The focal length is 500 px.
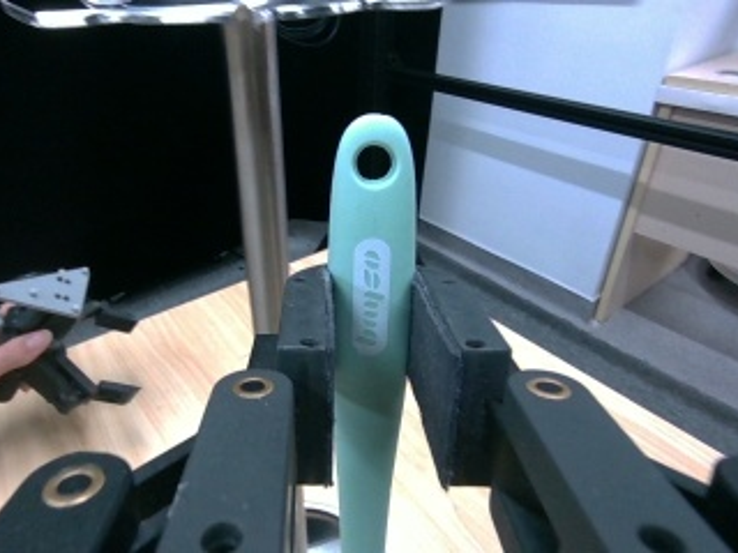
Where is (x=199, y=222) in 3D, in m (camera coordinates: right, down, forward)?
(-0.587, -0.187, 1.686)

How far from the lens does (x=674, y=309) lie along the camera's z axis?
1.771 metres

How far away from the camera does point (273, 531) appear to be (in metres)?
0.046

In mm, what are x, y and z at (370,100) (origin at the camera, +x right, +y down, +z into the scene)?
(0, -515, 1466)

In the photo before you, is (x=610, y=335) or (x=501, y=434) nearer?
(x=501, y=434)

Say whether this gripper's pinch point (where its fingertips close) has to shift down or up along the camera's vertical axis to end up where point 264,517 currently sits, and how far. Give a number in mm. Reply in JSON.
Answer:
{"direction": "down", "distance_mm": 17}

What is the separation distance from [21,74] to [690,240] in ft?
5.766

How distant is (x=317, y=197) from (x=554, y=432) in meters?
1.892

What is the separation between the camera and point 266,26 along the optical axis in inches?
5.89

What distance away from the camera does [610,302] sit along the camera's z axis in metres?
1.659

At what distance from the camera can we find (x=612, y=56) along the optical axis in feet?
4.412

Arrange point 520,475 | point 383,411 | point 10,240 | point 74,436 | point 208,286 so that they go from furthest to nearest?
point 208,286
point 10,240
point 74,436
point 383,411
point 520,475

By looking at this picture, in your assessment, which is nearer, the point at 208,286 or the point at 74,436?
the point at 74,436

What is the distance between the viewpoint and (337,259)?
9.9 cm

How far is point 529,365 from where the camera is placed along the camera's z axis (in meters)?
0.594

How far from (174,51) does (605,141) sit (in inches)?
48.40

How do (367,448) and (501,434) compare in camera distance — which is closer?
(501,434)

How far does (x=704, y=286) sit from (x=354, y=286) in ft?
7.060

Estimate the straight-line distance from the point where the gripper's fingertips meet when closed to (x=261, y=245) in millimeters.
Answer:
97

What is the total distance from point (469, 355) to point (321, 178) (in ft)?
6.106

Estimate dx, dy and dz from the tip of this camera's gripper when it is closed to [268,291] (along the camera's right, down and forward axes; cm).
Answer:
(-4.2, 0.0, 9.8)

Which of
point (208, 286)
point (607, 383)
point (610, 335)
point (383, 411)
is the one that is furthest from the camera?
point (208, 286)

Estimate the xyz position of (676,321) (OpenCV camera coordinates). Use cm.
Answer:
(99.6, 14.6, 171.5)

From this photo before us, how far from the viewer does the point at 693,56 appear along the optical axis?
132.9 centimetres

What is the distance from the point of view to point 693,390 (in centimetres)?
146.0

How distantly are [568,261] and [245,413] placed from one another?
1718 mm

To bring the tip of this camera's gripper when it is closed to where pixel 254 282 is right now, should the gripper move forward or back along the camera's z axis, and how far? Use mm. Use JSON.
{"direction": "forward", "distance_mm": 96}
